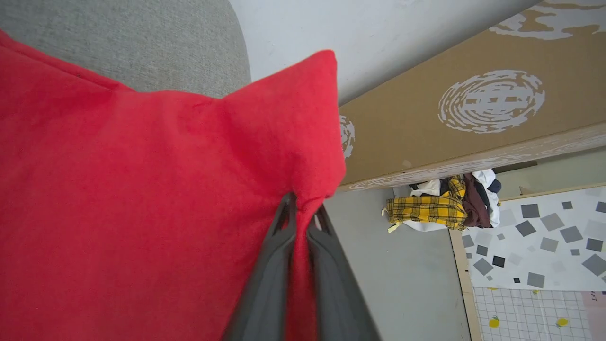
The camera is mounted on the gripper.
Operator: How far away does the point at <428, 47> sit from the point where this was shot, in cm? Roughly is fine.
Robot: 64 centimeters.
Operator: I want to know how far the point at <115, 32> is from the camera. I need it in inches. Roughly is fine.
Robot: 7 inches.
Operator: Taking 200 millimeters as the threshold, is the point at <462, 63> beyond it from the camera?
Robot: Yes.
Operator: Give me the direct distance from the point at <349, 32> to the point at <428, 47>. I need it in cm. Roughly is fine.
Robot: 26 centimeters.
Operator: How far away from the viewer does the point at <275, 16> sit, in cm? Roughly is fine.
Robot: 47 centimeters.
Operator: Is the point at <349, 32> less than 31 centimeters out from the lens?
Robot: No.
